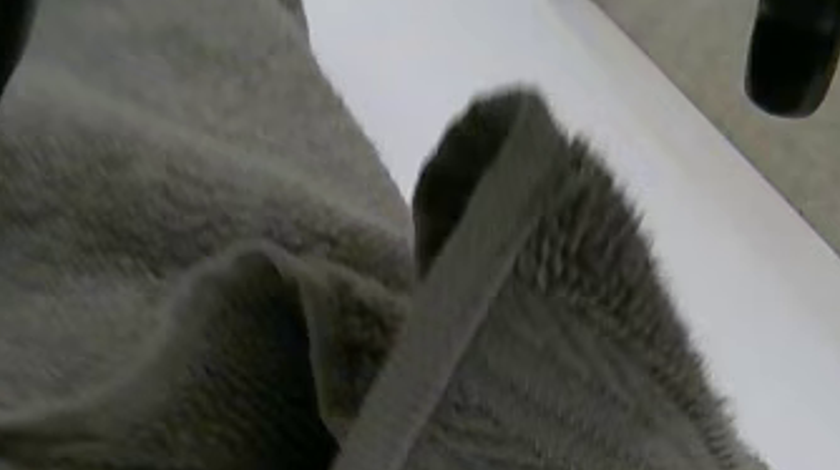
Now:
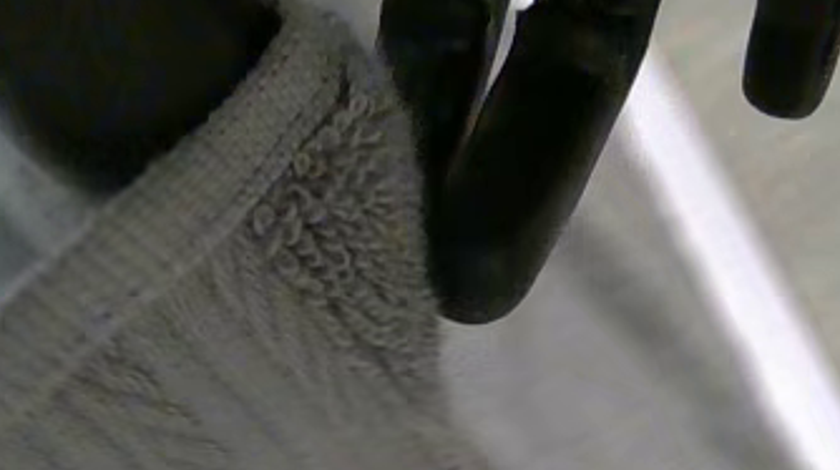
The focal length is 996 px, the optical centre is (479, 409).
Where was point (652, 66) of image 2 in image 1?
[623, 41]
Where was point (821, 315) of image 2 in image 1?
out of view
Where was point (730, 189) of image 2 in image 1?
[745, 156]
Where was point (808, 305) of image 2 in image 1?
out of view
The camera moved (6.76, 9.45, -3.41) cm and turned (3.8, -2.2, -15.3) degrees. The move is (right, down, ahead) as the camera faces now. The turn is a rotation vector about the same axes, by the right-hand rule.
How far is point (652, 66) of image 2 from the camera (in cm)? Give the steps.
Match in image 1: (623, 41)
Lens distortion: small
With the camera's turn undone = (623, 41) rotated by (-3.8, 2.2, 15.3) degrees = (741, 166)
Shift in y = 166 − 66 = 100 px
Pixels from centre = 166 − 409 = -243 px
Depth = (focal length × move down − pixels from centre × move ahead) / shift = (996 × 9.45 − (-243) × (-3.41)) / 100 = (9412.2 − 828.63) / 100 = 8583.57 / 100 = 85.8 cm
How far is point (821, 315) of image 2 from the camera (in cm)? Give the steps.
Match in image 1: out of view, so can't triangulate
Depth by eye ≈ 70.0 cm
